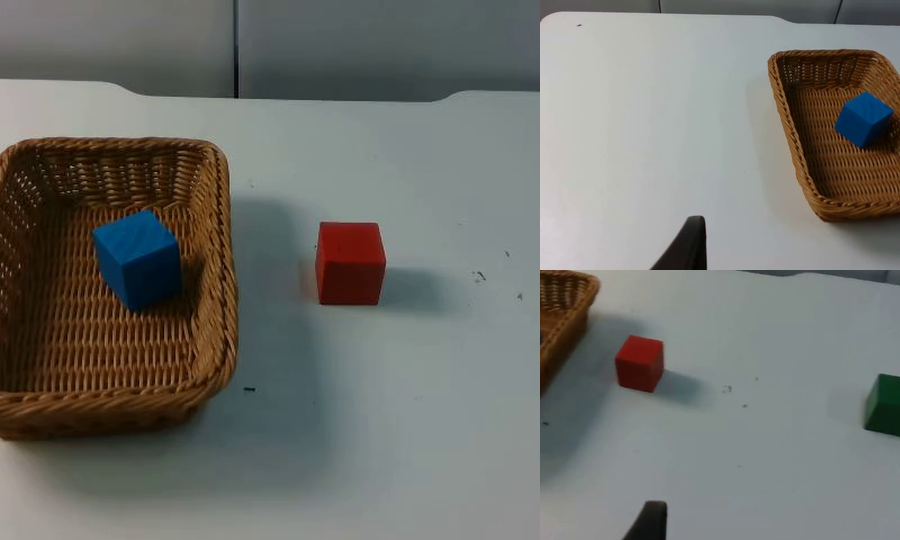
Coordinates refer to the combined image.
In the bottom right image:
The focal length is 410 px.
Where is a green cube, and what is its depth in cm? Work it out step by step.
Location: (883, 403)
Edges: (881, 373), (881, 432)
Size in pixels = 432 - 373 = 59 px
Real size ≈ 7.0 cm
Depth = focal length · real size / size in pixels = 410 · 7.0 / 59 = 48.6 cm
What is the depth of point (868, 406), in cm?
51.0
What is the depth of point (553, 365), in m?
0.562
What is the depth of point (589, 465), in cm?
47.5
